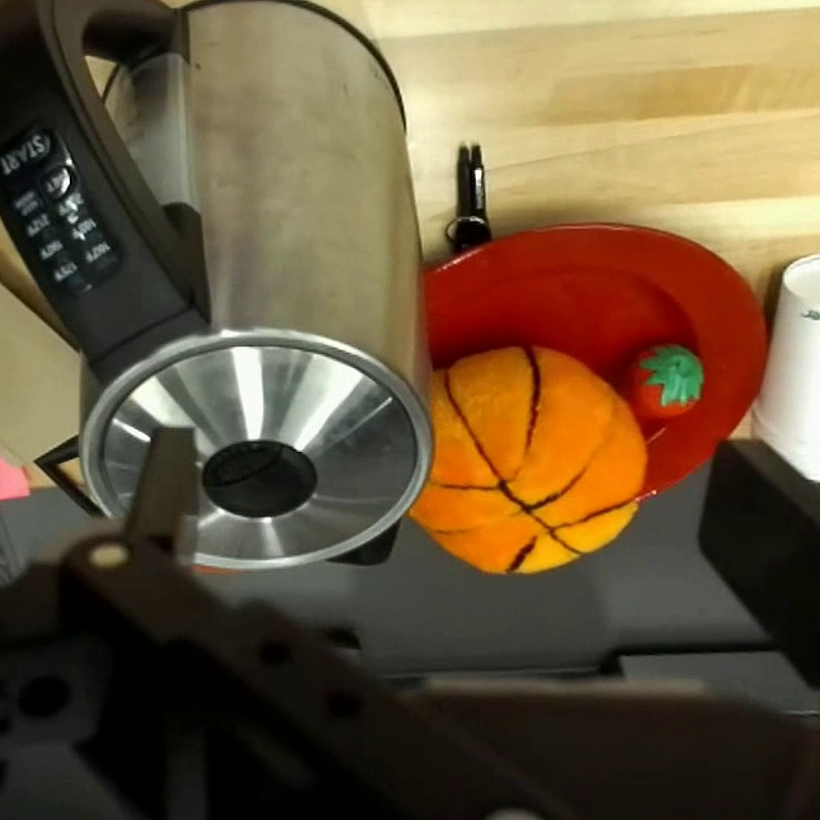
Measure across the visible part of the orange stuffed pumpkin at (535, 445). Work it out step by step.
Physical span ≈ 13.3 cm
Edge pixels: (513, 573), (552, 349)
Apparent span = √((552 - 513)² + (573 - 349)²) = 227 px
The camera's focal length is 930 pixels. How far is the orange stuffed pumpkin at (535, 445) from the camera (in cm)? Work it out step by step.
Depth = focal length · physical span / apparent span = 930 · 13.3 / 227 = 54.5 cm
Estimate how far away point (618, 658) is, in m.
3.05
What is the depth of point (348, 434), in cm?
29.9
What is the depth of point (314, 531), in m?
0.33
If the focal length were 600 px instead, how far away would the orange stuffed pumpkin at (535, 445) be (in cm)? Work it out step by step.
Depth = focal length · physical span / apparent span = 600 · 13.3 / 227 = 35.2 cm
